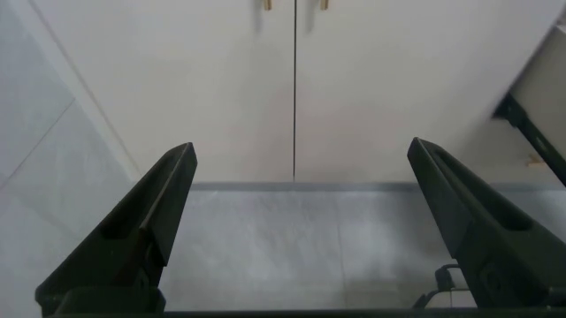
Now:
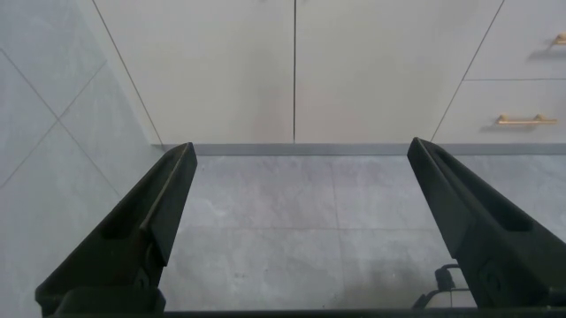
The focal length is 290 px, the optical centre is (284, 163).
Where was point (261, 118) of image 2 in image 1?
[257, 158]
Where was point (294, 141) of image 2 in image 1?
[293, 179]
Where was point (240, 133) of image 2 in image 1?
[233, 172]
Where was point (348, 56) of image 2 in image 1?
[358, 95]
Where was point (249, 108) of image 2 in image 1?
[243, 147]
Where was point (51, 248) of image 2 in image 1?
out of view
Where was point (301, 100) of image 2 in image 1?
[302, 139]
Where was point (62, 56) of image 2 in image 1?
[10, 105]
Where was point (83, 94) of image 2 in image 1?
[42, 146]
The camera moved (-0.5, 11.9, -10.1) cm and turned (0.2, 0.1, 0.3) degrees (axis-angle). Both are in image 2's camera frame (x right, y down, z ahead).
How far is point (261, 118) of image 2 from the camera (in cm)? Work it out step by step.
In image 1: (257, 158)
Lens distortion: small
Corrected for the turn = (257, 158) rotated by (-0.2, -0.1, -0.3) degrees = (256, 159)
Shift in y = 159 - 118 = 41 px
Pixels from centre = 159 - 163 = -4 px
Depth = (focal length × move down - pixels from centre × move ahead) / shift = (290 × 11.9 - (-4) × (-10.1)) / 41 = (3451 - 40.4) / 41 = 3410.6 / 41 = 83.2 cm
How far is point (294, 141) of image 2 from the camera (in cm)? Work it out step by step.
In image 1: (293, 179)
Lens distortion: small
Corrected for the turn = (293, 179) rotated by (-0.2, -0.1, -0.3) degrees = (293, 180)
Shift in y = 180 - 141 = 39 px
Pixels from centre = 180 - 163 = 17 px
Depth = (focal length × move down - pixels from centre × move ahead) / shift = (290 × 11.9 - 17 × (-10.1)) / 39 = (3451 - (-171.7)) / 39 = 3622.7 / 39 = 92.9 cm
